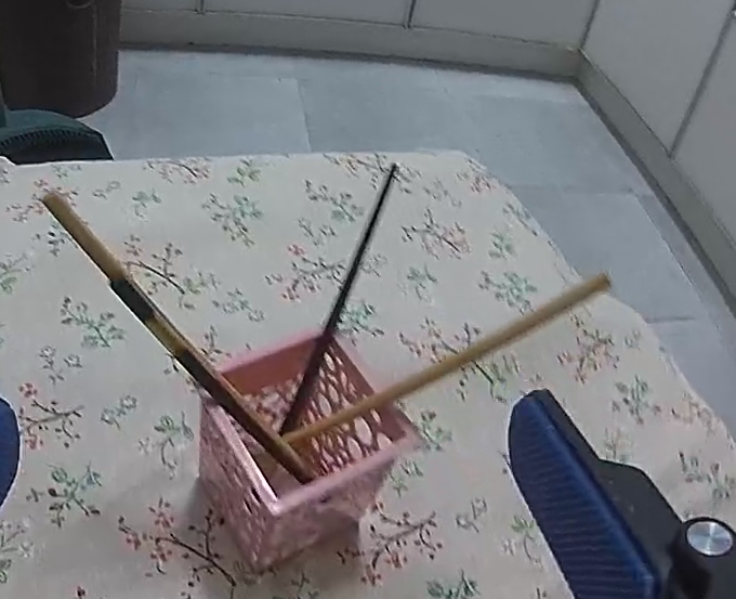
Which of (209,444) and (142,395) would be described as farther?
(142,395)

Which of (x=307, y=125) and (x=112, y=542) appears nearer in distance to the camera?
(x=112, y=542)

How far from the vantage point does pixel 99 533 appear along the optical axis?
12.63 inches

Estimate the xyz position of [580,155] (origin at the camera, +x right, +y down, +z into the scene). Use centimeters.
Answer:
(41.0, -26.2, 120.5)

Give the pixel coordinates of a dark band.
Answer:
(150, 310)

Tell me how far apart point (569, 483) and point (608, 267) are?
3.163 ft

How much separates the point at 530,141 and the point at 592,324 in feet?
2.548

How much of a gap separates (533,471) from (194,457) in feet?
0.954

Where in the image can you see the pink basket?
(302, 468)

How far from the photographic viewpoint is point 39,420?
357 millimetres

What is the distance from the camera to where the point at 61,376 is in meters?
0.378

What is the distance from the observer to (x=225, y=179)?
51.9 cm

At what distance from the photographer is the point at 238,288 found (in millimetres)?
452

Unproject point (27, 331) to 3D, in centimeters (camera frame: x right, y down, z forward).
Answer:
(-21.8, 2.5, 39.2)

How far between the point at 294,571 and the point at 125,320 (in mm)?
194

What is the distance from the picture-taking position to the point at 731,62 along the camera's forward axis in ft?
2.993

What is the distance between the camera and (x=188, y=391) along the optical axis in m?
0.388

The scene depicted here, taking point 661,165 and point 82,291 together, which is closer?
point 82,291

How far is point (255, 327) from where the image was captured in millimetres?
432
